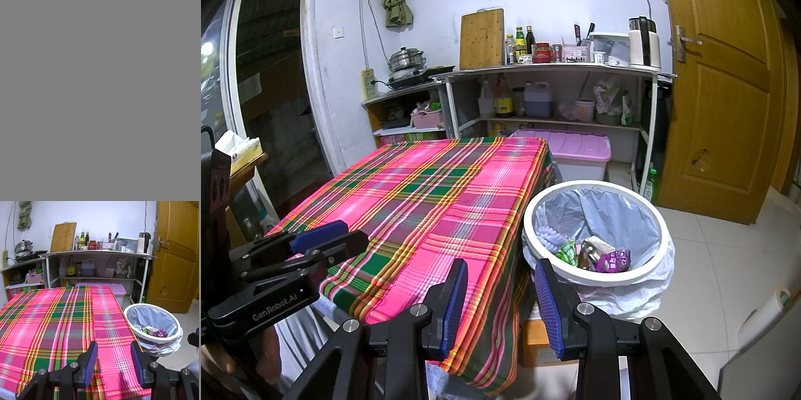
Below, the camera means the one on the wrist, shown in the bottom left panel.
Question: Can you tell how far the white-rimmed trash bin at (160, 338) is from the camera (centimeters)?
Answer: About 28.8 centimeters

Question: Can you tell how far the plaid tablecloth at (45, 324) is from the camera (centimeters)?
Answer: About 30.6 centimeters

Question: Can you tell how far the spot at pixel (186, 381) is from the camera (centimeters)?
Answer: About 3.8 centimeters

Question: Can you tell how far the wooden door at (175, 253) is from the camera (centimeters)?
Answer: About 99.4 centimeters

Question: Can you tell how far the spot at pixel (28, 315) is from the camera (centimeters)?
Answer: About 35.3 centimeters

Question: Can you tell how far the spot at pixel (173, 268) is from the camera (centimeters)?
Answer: About 107.9 centimeters

